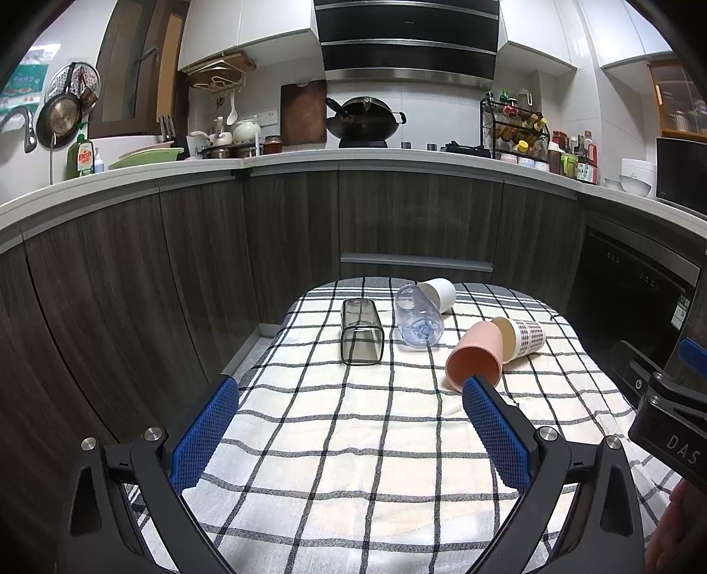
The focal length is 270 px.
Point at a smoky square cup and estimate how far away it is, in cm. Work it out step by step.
Location: (361, 338)
Edges: (341, 331), (383, 331)
Apparent span = 383 - 341 = 42 px
Actual span ~ 5.6 cm
Distance from the camera = focal length * actual span / apparent span = 270 * 5.6 / 42 = 36.0 cm
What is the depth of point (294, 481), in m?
0.21
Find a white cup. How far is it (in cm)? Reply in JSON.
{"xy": [440, 293], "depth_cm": 46.4}
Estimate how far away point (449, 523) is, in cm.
16.7
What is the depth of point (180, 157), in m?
0.90
